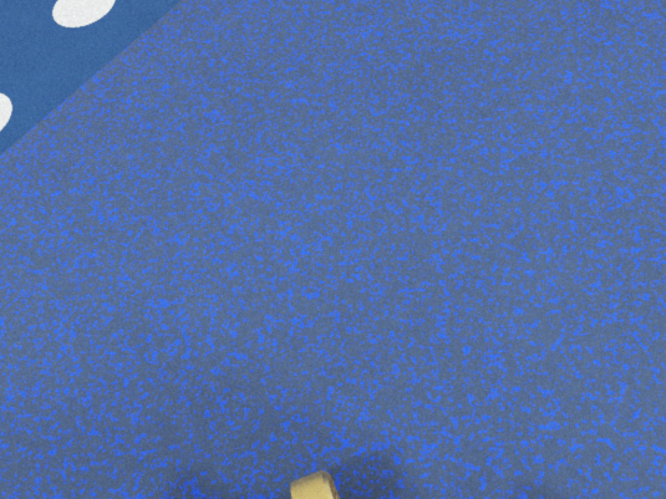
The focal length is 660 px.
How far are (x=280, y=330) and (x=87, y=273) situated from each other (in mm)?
57

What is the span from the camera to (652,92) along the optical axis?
0.177 metres

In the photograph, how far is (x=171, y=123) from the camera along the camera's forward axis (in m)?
0.202

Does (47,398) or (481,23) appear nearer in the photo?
(47,398)

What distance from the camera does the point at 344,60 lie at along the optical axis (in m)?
0.203

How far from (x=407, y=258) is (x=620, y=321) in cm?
5.1

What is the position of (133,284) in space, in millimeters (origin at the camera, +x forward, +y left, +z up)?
(174, 52, -9)

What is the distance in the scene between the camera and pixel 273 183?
0.184 meters

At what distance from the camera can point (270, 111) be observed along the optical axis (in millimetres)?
198

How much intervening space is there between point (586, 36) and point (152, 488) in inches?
6.58

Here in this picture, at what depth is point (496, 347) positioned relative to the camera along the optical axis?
0.149 metres

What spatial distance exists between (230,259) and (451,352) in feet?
0.203

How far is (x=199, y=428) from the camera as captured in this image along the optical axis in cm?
15.1

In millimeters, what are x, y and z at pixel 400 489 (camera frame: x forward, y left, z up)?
(136, -14, -50)

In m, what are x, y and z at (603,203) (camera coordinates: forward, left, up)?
(0.163, -0.067, 0.011)

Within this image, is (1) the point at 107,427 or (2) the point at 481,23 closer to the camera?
(1) the point at 107,427

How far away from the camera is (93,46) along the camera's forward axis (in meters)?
0.228

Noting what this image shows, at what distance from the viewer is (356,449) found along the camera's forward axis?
142 mm

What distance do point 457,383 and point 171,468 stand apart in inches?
2.60

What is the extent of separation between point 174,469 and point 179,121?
4.08 inches
